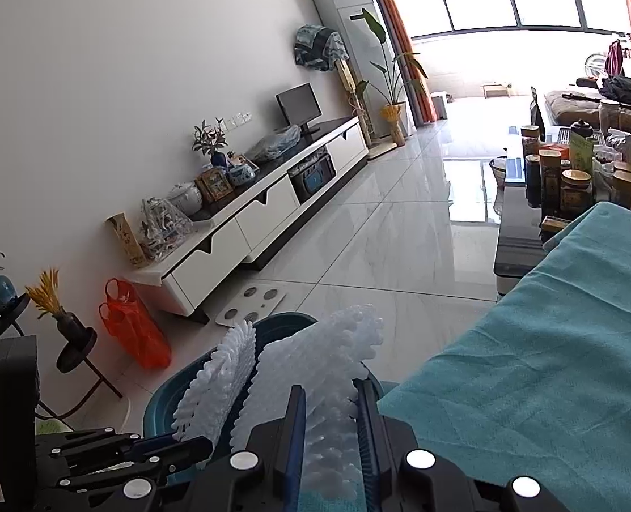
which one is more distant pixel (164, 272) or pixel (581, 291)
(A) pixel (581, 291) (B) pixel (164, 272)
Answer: B
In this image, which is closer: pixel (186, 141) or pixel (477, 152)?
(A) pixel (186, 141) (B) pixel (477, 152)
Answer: A
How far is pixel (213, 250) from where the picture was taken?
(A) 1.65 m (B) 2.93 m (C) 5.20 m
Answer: A
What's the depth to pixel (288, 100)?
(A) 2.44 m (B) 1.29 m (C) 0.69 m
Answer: A
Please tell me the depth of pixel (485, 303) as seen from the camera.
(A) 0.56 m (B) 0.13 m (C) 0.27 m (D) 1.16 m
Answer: D
